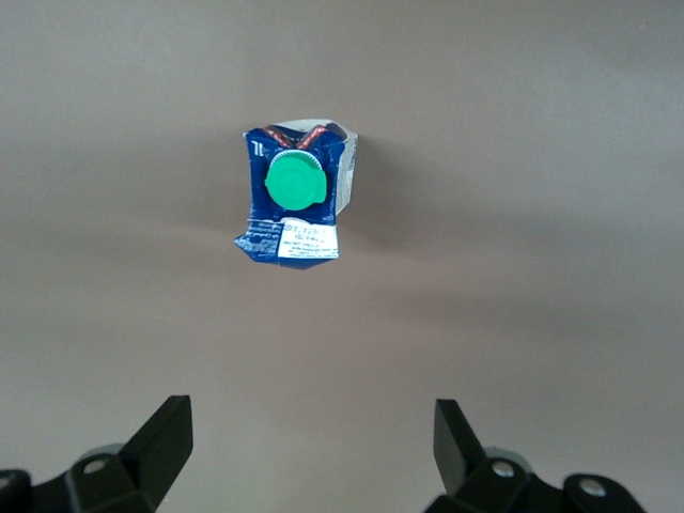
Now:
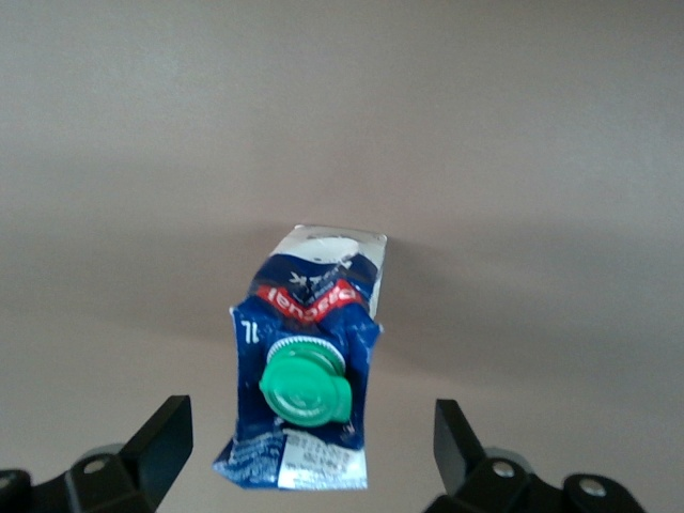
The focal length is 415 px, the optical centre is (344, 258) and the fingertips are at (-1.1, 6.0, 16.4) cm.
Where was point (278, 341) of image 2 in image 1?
[276, 154]
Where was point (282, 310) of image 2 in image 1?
[279, 142]
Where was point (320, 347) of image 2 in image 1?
[305, 155]
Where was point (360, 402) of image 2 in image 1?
[333, 192]
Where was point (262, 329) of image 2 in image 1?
[266, 148]
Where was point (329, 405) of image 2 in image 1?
[312, 190]
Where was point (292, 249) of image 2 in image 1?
[282, 123]
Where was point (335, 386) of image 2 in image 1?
[316, 175]
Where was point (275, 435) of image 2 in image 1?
[275, 224]
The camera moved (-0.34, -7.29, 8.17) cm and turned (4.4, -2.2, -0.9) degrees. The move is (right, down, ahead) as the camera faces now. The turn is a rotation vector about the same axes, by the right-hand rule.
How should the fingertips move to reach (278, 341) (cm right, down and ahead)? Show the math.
Match in image 1: (276, 154)
Lens distortion: small
Without the rotation = (276, 154) rotated by (-4.4, 2.2, 0.9) degrees = (295, 187)
Shift in y = 187 − 341 = -154 px
Pixels from centre = 187 − 258 = -71 px
Depth = (focal length × move down − pixels from centre × move ahead) / shift = (415 × (-7.29) − (-71) × 8.17) / (-154) = (-3025.35 − (-580.07)) / (-154) = -2445.28 / (-154) = 15.9 cm
Right of the camera = (x − centre x) × depth / focal length = (278 − 344) × 15.9 / 415 = -2.5 cm
Down from the camera = (y − centre y) × depth / focal length = (341 − 258) × 15.9 / 415 = 3.2 cm
Offset = (right, down, depth) − fingertips = (-2.5, 3.2, 15.9) − (-1.1, 6.0, 16.4) = (-1.4, -2.8, -0.5) cm
Would closing now pinch that exact spot? no
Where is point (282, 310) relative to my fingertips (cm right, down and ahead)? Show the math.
Match in image 1: (279, 142)
Lens distortion: small
Without the rotation = (279, 142) rotated by (-4.4, 2.2, 0.9) degrees = (298, 175)
Shift in y = 175 − 310 = -135 px
Pixels from centre = 175 − 258 = -83 px
Depth = (focal length × move down − pixels from centre × move ahead) / shift = (415 × (-7.29) − (-83) × 8.17) / (-135) = (-3025.35 − (-678.11)) / (-135) = -2347.24 / (-135) = 17.4 cm
Right of the camera = (x − centre x) × depth / focal length = (282 − 344) × 17.4 / 415 = -2.6 cm
Down from the camera = (y − centre y) × depth / focal length = (310 − 258) × 17.4 / 415 = 2.2 cm
Offset = (right, down, depth) − fingertips = (-2.6, 2.2, 17.4) − (-1.1, 6.0, 16.4) = (-1.5, -3.8, 1.0) cm
Would closing now pinch that exact spot? no
